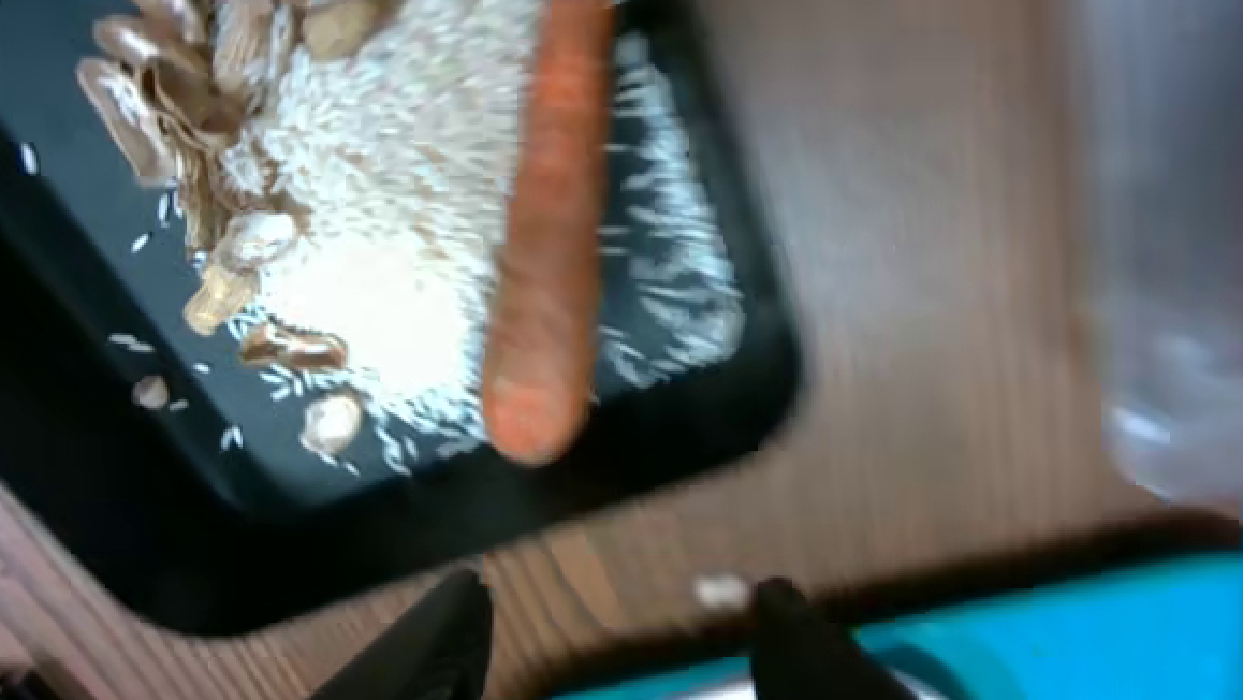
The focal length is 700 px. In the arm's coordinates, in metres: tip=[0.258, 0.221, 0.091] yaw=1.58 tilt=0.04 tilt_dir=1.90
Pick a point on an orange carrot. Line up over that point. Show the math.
Orange carrot: at (546, 252)
Where the gripper would land: (605, 338)
Error right in the picture ≈ -0.014 m
Error up in the picture ≈ 0.023 m
Picture right, in the arm's axes = (cos(yaw), sin(yaw)) = (cos(1.58), sin(1.58)) = (-0.009, 1.000)
Picture up, in the arm's axes = (-sin(yaw), cos(yaw)) = (-1.000, -0.009)
Move = error right × picture right + error up × picture up = -0.014 × (-0.009, 1.000) + 0.023 × (-1.000, -0.009) = (-0.023, -0.014) m
Goal = tip + move = (0.258, 0.221) + (-0.023, -0.014) = (0.235, 0.207) m
Length of the move = √((-0.023)² + (-0.014)²) = 0.027 m
Lined up before the move (within 0.02 m)? 0.027 ≥ 0.02, so no
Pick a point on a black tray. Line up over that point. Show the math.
Black tray: at (63, 464)
Where the gripper would land: (605, 338)
Error right in the picture ≈ -0.137 m
Error up in the picture ≈ -0.030 m
Picture right, in the arm's axes = (cos(yaw), sin(yaw)) = (cos(1.58), sin(1.58)) = (-0.009, 1.000)
Picture up, in the arm's axes = (-sin(yaw), cos(yaw)) = (-1.000, -0.009)
Move = error right × picture right + error up × picture up = -0.137 × (-0.009, 1.000) + (-0.030) × (-1.000, -0.009) = (0.031, -0.137) m
Goal = tip + move = (0.258, 0.221) + (0.031, -0.137) = (0.289, 0.084) m
Length of the move = √(0.031² + (-0.137)²) = 0.140 m
Lined up before the move (within 0.02 m)? 0.140 ≥ 0.02, so no
